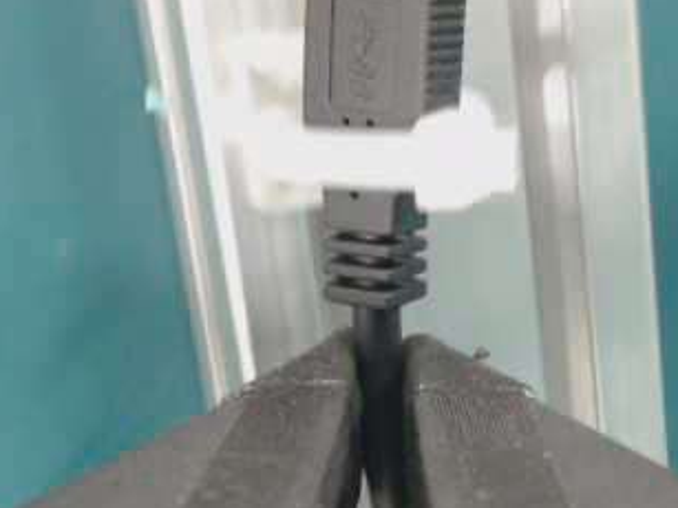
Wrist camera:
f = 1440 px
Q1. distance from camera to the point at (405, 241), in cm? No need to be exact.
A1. 16 cm

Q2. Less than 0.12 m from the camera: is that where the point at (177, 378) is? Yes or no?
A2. no

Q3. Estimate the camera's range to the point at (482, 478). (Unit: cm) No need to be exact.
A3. 10 cm

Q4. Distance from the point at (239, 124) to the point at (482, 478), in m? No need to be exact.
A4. 0.08 m

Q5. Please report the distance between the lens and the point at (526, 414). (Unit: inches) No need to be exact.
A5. 5 in

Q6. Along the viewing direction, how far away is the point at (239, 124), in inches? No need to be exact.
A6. 7 in

